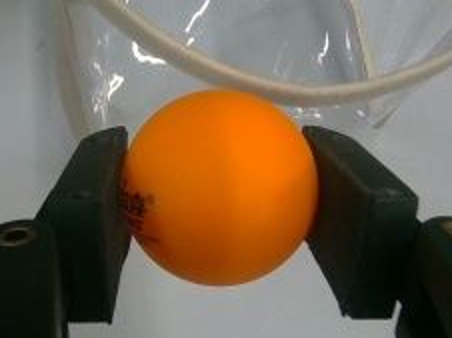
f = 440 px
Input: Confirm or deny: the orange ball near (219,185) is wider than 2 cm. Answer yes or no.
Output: Yes.
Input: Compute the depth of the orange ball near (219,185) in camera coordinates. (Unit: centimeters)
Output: 8.5
